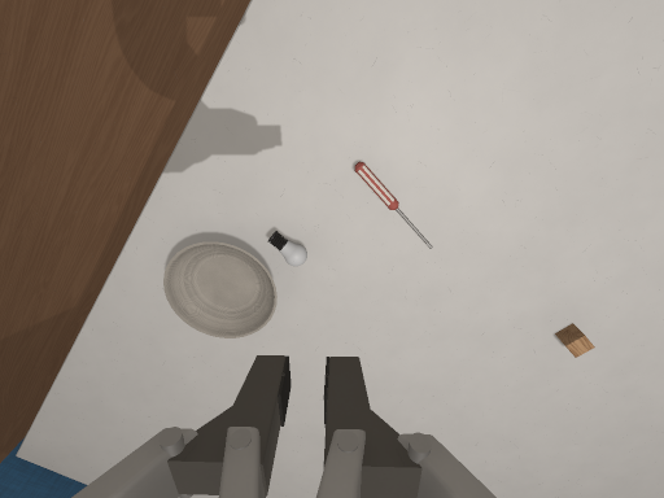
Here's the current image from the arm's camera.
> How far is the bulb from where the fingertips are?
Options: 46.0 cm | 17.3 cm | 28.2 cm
28.2 cm
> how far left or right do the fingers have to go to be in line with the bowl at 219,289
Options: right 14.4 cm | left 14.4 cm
left 14.4 cm
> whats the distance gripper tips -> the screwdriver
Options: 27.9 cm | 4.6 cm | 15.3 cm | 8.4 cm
27.9 cm
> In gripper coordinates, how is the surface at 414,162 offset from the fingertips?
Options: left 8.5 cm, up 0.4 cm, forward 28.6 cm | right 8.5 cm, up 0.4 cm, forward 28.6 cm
right 8.5 cm, up 0.4 cm, forward 28.6 cm
